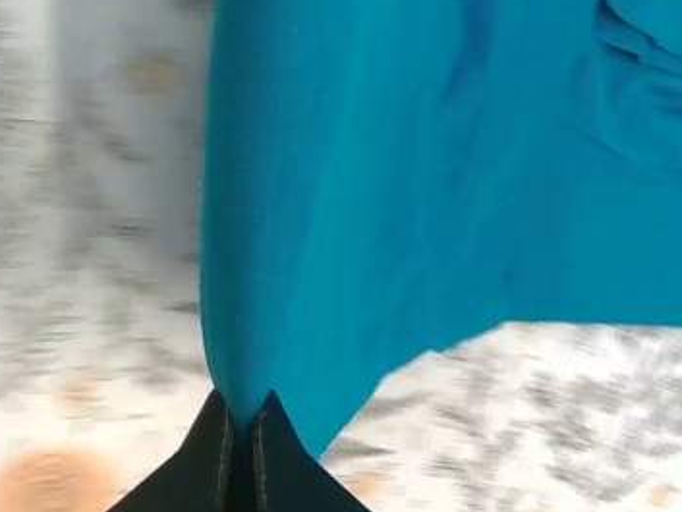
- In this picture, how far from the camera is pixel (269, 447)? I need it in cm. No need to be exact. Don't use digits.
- eleven centimetres
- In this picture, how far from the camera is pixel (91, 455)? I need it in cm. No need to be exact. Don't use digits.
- twenty-six centimetres
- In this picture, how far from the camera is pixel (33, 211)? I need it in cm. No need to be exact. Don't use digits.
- twenty-three centimetres
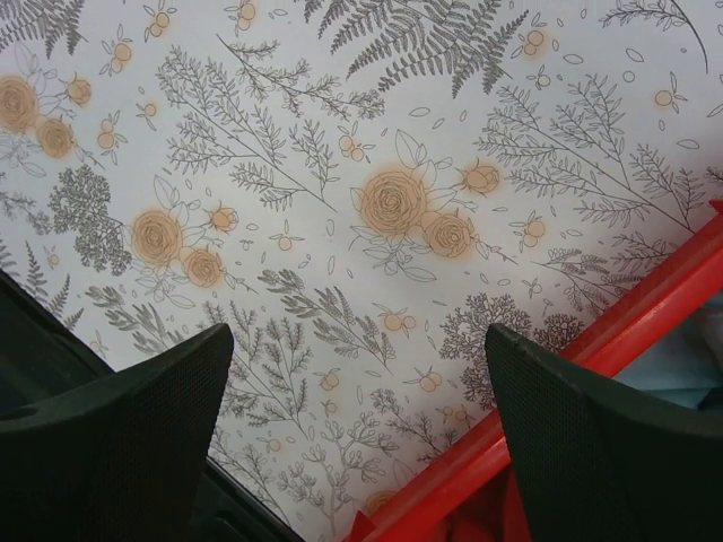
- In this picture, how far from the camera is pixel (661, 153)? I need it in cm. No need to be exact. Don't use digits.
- twenty-five centimetres
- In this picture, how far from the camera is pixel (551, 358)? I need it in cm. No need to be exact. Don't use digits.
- eleven centimetres
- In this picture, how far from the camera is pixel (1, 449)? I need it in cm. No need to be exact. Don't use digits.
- six centimetres
